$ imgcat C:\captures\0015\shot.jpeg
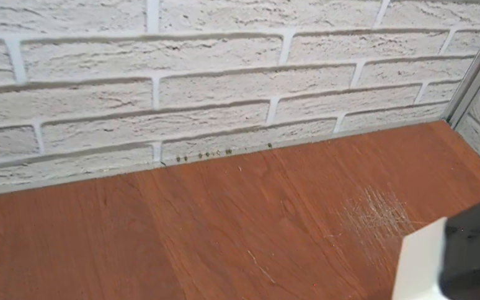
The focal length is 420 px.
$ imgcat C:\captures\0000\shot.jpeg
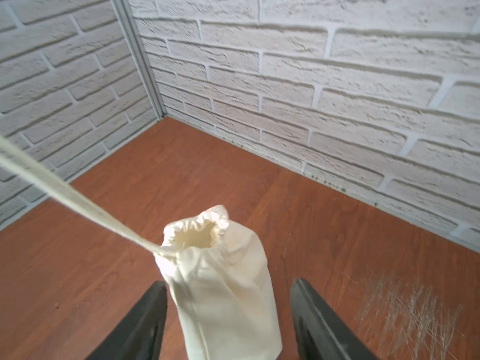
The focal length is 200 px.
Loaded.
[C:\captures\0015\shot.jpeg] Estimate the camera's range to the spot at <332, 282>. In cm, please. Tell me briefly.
Somewhere near 48.8 cm.
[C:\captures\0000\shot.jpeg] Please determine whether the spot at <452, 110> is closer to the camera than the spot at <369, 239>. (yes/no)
Yes.
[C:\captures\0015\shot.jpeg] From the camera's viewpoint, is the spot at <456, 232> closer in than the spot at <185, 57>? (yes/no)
Yes.
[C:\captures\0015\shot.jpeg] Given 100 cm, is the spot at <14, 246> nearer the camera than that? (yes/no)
Yes.
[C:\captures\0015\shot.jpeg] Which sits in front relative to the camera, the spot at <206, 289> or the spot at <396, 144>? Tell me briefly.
Should be the spot at <206, 289>.
